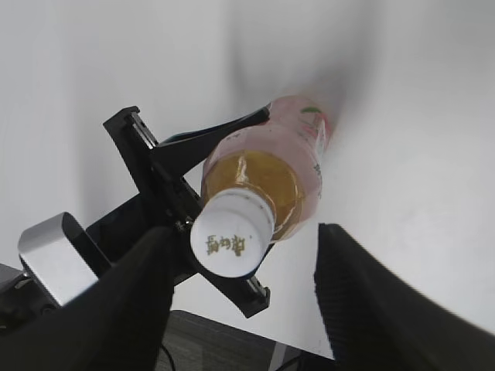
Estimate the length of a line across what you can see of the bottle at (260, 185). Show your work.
True size ≈ 5.9 cm
Edge pixels: (220, 142), (298, 227)
Size in the image = √((298 − 220)² + (227 − 142)²) = 115 px
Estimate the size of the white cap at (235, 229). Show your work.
True size ≈ 3.6 cm
Edge pixels: (208, 269), (258, 196)
Size in the image = √((258 − 208)² + (269 − 196)²) = 88 px
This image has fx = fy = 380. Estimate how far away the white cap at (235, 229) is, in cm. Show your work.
Distance = focal length × true size / size in the image = 380 × 3.6 / 88 = 15.5 cm
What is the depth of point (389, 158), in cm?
31.1
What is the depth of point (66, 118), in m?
0.483
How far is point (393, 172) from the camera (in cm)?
31.3
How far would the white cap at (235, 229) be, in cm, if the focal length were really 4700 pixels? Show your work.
Distance = focal length × true size / size in the image = 4700 × 3.6 / 88 = 192.3 cm
